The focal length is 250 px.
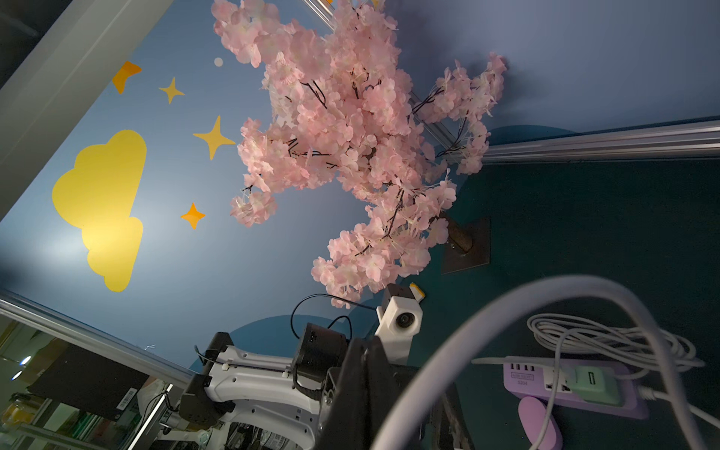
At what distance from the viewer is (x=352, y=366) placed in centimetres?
8.4

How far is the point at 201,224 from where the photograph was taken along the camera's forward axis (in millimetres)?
710

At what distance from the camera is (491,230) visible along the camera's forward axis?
25.65 inches

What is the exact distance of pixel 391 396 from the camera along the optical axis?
0.070 metres

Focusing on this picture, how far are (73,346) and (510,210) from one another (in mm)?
1293

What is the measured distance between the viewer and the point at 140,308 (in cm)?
69.0

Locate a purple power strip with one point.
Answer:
(564, 392)

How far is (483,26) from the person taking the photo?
476mm

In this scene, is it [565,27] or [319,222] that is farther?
[319,222]

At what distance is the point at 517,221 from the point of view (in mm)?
606

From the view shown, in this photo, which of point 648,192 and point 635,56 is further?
point 648,192

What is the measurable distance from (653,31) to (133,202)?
3.455 ft

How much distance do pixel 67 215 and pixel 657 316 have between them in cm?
116.2

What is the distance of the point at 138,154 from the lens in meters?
0.650

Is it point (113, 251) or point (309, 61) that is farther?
point (113, 251)

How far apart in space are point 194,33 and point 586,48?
85.1 centimetres

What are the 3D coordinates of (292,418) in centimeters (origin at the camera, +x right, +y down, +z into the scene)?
(-13.4, 38.4, 49.8)

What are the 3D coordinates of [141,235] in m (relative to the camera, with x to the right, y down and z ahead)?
(-0.585, 0.064, 0.671)
